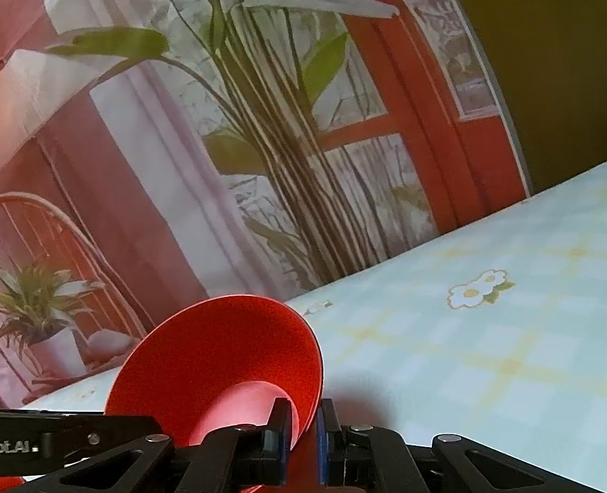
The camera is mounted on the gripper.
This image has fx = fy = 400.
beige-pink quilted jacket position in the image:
Not in view.
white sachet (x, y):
Not in the image.
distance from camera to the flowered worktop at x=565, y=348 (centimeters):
15.5
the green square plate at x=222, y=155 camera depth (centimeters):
Not in frame.
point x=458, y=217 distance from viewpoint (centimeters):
40.5
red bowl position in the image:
x=225, y=364
